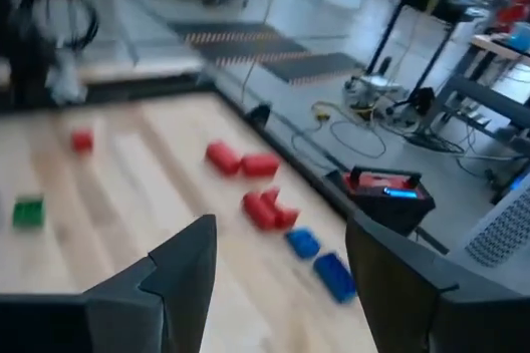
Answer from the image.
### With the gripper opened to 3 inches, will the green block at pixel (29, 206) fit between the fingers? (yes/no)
Yes.

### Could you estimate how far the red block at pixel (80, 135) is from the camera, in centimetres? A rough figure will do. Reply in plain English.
Along the camera's viewing axis, the red block at pixel (80, 135) is 53 centimetres out.

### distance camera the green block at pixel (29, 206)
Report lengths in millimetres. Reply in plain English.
The green block at pixel (29, 206) lies at roughly 409 millimetres from the camera.

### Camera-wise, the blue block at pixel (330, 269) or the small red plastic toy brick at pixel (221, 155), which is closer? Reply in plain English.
In the comparison between the blue block at pixel (330, 269) and the small red plastic toy brick at pixel (221, 155), the closer to the camera is the blue block.

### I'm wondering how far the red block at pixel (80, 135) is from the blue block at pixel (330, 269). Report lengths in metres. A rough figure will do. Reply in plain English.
Between the blue block at pixel (330, 269) and the red block at pixel (80, 135), the distance is 0.44 metres.

